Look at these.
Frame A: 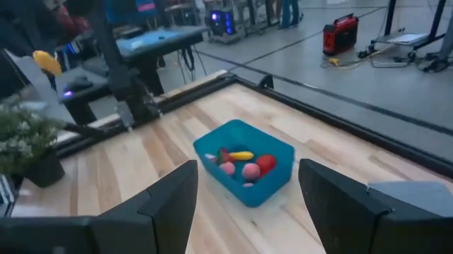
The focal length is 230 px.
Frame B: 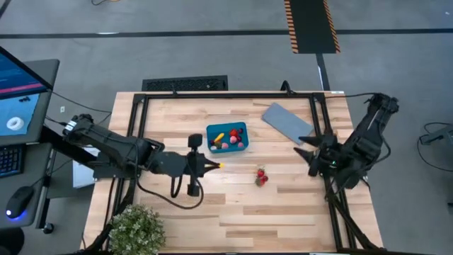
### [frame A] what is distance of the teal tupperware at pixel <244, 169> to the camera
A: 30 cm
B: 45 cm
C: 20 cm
B

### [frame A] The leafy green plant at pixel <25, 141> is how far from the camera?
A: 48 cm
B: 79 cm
A

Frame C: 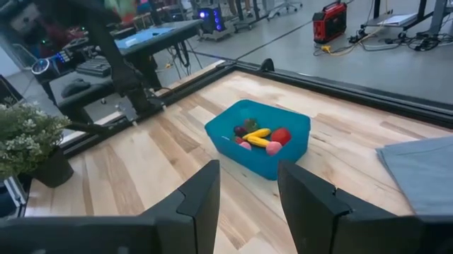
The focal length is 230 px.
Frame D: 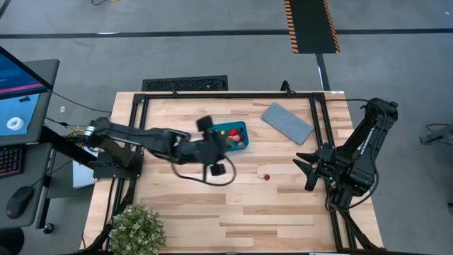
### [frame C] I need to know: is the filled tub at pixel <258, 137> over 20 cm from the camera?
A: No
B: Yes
B

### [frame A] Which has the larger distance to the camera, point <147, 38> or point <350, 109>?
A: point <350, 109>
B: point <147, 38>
A

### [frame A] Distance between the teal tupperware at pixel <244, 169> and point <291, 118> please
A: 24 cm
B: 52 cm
A

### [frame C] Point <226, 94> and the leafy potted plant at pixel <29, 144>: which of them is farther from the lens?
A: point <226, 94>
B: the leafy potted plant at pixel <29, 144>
A

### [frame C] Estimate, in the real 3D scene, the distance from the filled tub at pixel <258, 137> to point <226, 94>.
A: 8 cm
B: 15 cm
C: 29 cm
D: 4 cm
C

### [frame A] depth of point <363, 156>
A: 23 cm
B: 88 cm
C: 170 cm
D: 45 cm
D

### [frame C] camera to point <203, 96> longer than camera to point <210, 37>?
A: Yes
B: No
B

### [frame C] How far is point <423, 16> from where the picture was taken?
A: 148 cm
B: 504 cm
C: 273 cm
C

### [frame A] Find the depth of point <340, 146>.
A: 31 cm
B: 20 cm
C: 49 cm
C

